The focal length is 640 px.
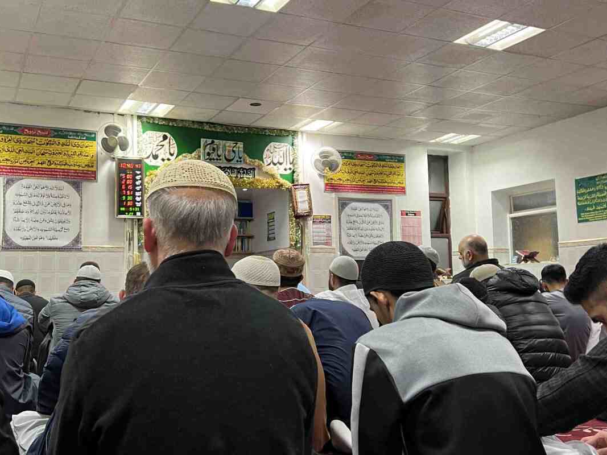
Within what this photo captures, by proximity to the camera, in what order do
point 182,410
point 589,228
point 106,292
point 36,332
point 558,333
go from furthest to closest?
point 589,228 > point 36,332 > point 106,292 > point 558,333 > point 182,410

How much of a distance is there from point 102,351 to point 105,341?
2cm

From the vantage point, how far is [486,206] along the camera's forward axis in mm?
10917

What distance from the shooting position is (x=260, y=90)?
7.77 metres

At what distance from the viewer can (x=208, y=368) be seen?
1.18 m

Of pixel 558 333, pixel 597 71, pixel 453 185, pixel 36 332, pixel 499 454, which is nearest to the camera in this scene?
pixel 499 454

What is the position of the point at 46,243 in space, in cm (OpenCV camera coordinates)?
(-324, 20, 806)

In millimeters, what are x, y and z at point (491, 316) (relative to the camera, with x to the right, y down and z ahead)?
(480, 228, 1657)

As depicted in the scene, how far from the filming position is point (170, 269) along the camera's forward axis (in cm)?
129

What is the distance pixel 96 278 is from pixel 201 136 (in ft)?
15.2

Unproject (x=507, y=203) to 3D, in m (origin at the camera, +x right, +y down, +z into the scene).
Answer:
(3.42, -0.41, 10.91)

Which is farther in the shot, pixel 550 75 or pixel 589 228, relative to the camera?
pixel 589 228

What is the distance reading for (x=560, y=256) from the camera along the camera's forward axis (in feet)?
31.5

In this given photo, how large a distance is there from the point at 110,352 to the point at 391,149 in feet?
31.8

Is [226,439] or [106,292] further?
[106,292]

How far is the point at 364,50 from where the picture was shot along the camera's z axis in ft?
21.8

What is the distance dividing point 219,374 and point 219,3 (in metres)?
4.81

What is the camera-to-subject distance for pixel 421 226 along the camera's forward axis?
34.7ft

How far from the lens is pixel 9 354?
12.7 ft

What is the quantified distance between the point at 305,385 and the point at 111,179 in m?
7.71

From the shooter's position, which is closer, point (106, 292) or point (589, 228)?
point (106, 292)

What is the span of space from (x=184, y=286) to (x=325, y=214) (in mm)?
8601

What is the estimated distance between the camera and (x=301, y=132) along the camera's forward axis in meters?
9.83
